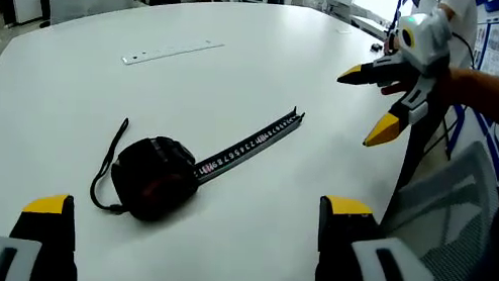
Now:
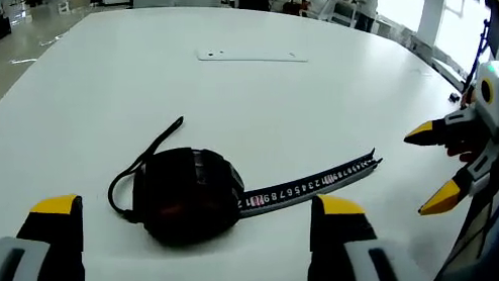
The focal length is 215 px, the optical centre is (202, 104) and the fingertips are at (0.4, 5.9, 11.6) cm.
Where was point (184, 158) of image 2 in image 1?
[146, 146]
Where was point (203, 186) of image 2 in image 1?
[167, 162]
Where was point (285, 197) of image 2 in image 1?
[229, 160]
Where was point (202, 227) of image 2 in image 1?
[173, 197]
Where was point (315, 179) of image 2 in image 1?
[250, 141]
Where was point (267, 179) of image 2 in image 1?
[210, 150]
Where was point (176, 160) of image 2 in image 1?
[141, 148]
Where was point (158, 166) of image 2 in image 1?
[128, 157]
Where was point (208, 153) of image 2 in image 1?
[161, 138]
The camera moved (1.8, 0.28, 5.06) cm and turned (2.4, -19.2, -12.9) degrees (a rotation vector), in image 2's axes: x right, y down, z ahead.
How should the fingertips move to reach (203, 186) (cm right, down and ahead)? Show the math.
Same point in image 1: (167, 162)
Lens distortion: too large to triangulate
Estimated depth ≈ 13.9 cm
Right of the camera ≈ 0.1 cm
Down from the camera ≈ 5.5 cm
From the fingertips = (right, down, depth) − fingertips = (0.1, 5.5, 13.9) − (0.4, 5.9, 11.6) = (-0.3, -0.4, 2.3) cm
Would closing now pinch that exact spot? no
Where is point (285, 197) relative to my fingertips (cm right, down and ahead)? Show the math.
Same point in image 1: (229, 160)
Lens distortion: too large to triangulate
Estimated depth ≈ 20.6 cm
Right of the camera ≈ 9.0 cm
Down from the camera ≈ 10.1 cm
From the fingertips = (right, down, depth) − fingertips = (9.0, 10.1, 20.6) − (0.4, 5.9, 11.6) = (8.6, 4.2, 9.0) cm
Would closing now pinch that exact spot? no
